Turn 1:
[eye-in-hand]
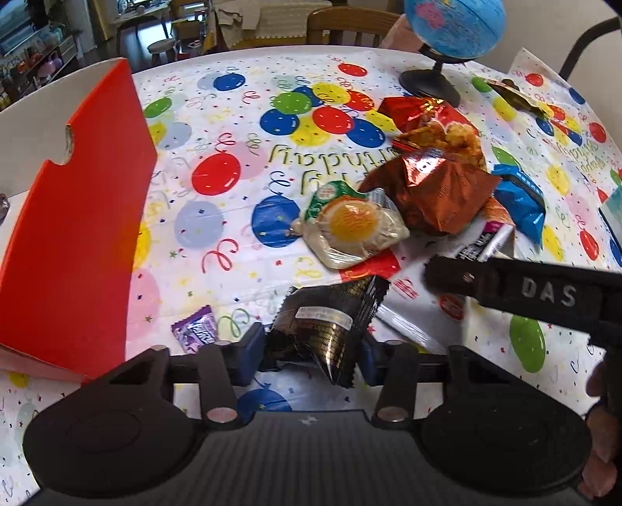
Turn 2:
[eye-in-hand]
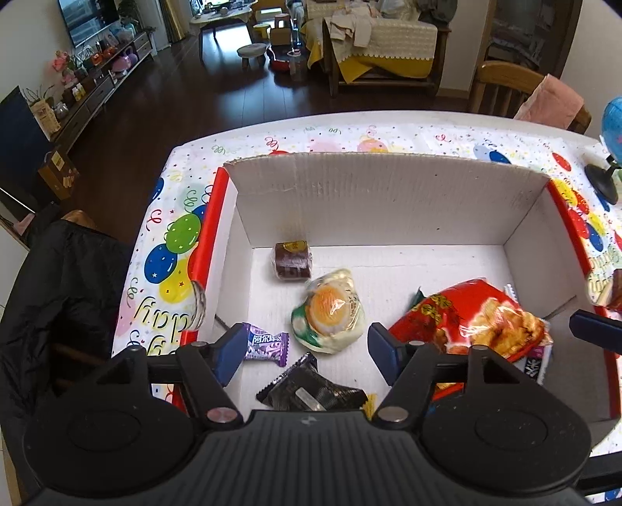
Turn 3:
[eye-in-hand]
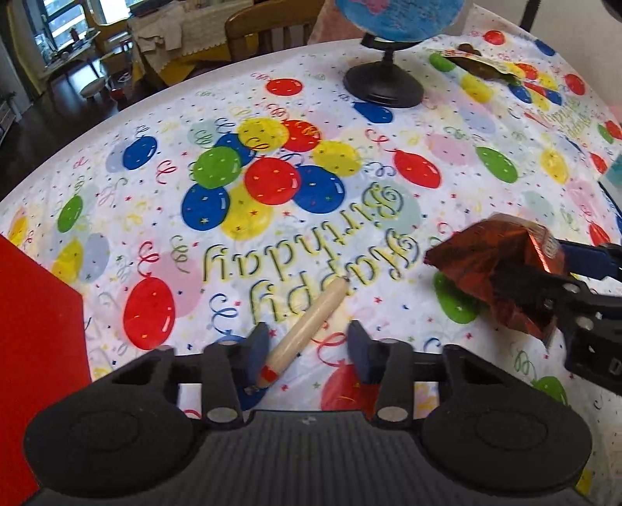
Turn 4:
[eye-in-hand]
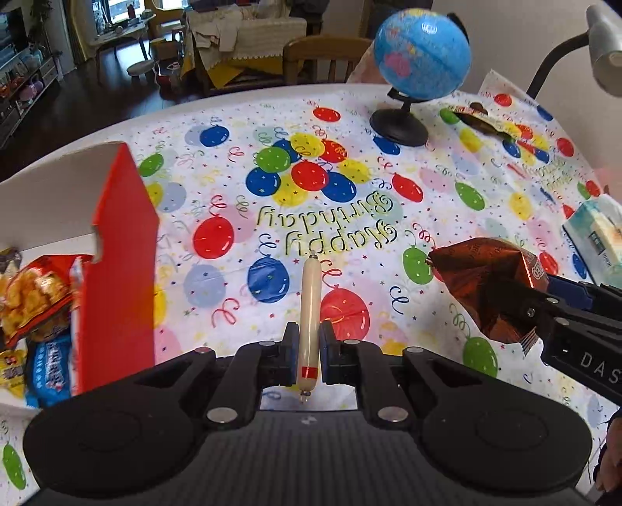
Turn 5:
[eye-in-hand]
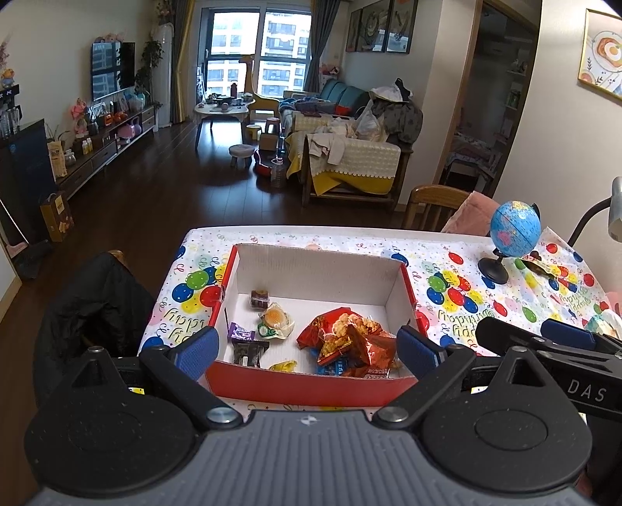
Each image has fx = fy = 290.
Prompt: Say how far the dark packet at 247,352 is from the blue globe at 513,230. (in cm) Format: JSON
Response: {"result_cm": 60.4}

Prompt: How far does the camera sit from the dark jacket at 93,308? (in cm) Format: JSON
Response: {"result_cm": 43.6}

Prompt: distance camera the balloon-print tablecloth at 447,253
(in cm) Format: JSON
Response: {"result_cm": 70.0}

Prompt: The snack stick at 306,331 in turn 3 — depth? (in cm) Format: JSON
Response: {"result_cm": 16.4}

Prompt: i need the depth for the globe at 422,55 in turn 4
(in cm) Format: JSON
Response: {"result_cm": 26.3}

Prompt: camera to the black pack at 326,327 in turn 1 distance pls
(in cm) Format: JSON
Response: {"result_cm": 11.8}

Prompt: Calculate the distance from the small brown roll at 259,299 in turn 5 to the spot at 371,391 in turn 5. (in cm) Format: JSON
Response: {"result_cm": 23.5}

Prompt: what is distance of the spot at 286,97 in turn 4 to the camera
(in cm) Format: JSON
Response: {"result_cm": 44.0}

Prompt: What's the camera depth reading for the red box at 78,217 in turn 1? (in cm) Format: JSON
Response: {"result_cm": 11.7}

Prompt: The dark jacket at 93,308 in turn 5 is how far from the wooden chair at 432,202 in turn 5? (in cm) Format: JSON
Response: {"result_cm": 109.4}

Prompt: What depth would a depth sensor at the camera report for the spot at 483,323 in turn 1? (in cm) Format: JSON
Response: {"result_cm": 17.8}

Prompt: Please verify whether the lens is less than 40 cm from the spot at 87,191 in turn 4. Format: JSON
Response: {"result": true}

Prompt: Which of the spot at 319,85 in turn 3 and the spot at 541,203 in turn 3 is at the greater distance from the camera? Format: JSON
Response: {"result": "spot at 319,85 in turn 3"}

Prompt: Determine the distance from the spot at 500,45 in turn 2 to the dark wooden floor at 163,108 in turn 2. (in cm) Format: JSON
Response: {"result_cm": 342.2}

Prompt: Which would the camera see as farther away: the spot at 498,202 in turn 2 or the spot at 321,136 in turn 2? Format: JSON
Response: {"result": "spot at 321,136 in turn 2"}

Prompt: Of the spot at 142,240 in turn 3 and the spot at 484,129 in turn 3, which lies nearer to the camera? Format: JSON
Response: {"result": "spot at 142,240 in turn 3"}

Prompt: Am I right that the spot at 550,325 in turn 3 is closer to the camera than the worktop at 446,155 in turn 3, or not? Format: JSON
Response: {"result": true}

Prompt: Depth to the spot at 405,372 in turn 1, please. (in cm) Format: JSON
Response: {"result_cm": 7.9}

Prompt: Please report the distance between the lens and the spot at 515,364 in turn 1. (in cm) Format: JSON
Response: {"result_cm": 16.4}

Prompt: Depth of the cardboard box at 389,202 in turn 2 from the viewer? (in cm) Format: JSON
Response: {"result_cm": 23.0}

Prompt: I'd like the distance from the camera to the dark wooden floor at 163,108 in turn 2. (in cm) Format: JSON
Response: {"result_cm": 189.0}

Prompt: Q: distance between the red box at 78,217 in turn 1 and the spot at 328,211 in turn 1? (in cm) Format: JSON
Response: {"result_cm": 14.8}

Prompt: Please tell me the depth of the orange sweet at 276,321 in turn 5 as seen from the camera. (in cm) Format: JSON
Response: {"result_cm": 43.6}

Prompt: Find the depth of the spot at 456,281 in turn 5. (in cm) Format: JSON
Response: {"result_cm": 61.5}

